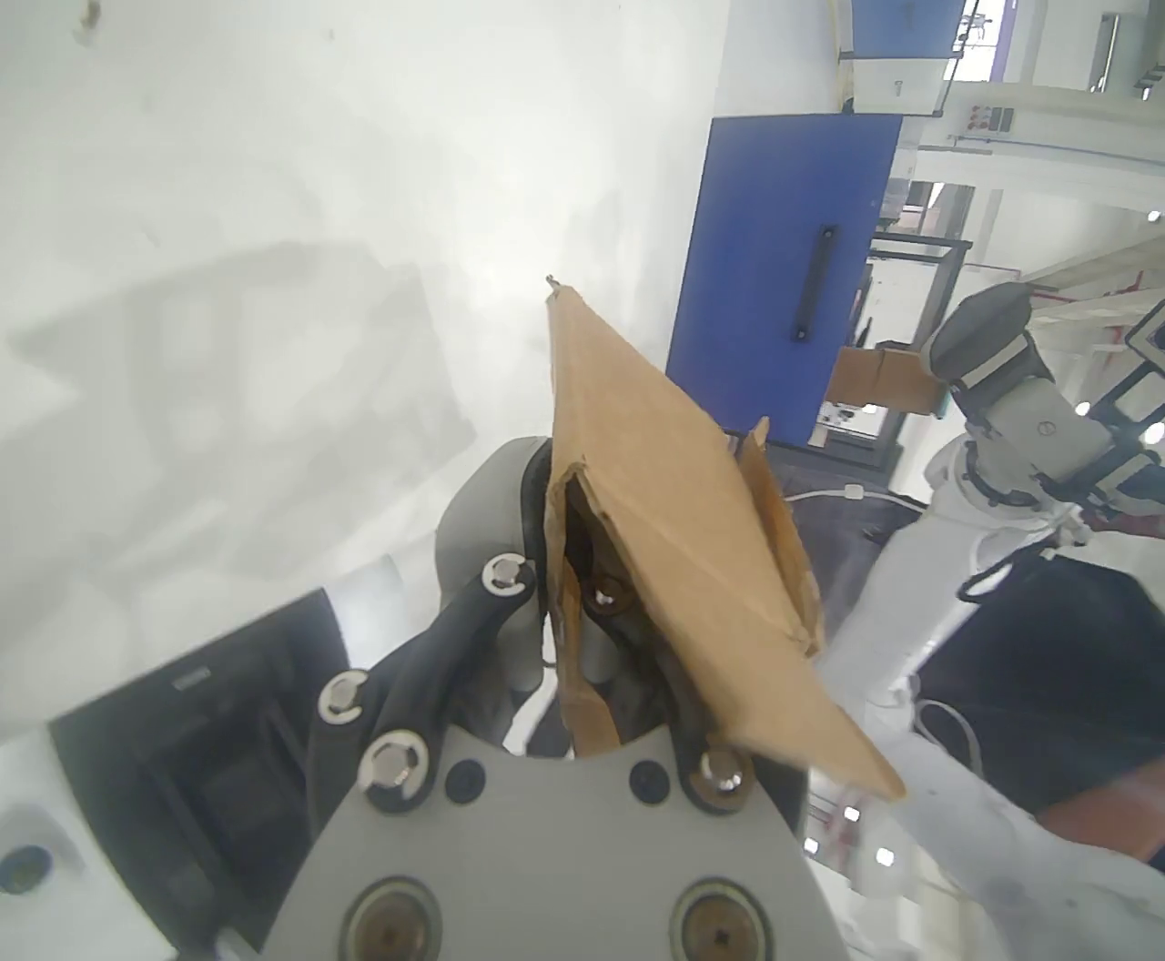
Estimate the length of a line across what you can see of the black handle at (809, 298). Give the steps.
Physical size ≈ 14.1 cm
Opposite edges: (798, 341), (830, 224)
Apparent size = √((830 − 798)² + (341 − 224)²) = 121 px
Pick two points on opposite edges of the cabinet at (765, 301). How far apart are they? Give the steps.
Physical size ≈ 40.0 cm
Opposite edges: (736, 429), (808, 114)
Apparent size = √((808 − 736)² + (429 − 114)²) = 323 px
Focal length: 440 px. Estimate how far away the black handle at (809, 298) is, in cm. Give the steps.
Depth = focal length × physical size / apparent size = 440 × 14.1 / 121 = 51.3 cm
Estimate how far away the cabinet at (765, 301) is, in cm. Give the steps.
Depth = focal length × physical size / apparent size = 440 × 40.0 / 323 = 54.5 cm
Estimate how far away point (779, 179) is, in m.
0.535
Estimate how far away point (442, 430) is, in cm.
26.2
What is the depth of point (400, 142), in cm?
18.5
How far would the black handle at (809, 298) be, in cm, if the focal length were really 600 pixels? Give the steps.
Depth = focal length × physical size / apparent size = 600 × 14.1 / 121 = 69.9 cm
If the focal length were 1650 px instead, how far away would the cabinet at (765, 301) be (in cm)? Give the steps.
Depth = focal length × physical size / apparent size = 1650 × 40.0 / 323 = 204.3 cm
